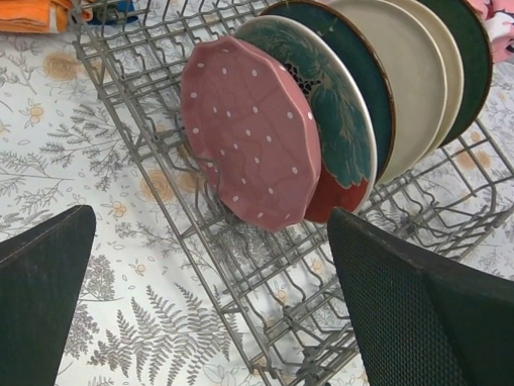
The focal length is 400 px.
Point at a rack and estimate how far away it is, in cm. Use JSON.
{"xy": [277, 295], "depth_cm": 44.8}
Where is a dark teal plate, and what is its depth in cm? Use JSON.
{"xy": [326, 22], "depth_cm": 35.2}
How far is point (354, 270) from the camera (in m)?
0.12
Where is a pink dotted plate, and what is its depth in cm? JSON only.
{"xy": [250, 126], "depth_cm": 37.1}
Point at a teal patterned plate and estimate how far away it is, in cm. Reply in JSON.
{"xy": [348, 150], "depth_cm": 34.8}
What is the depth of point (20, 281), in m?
0.10
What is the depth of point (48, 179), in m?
0.41
